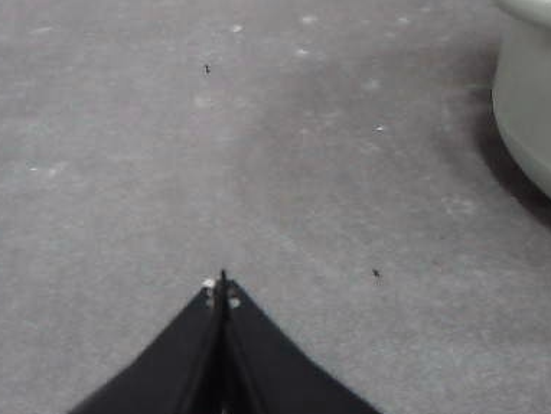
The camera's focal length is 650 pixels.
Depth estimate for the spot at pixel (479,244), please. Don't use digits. Thirty-three centimetres.
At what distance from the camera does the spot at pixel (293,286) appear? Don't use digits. Thirty-one centimetres.
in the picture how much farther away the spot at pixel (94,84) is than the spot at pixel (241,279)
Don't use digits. Nineteen centimetres.
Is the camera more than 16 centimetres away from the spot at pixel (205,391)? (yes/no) No.
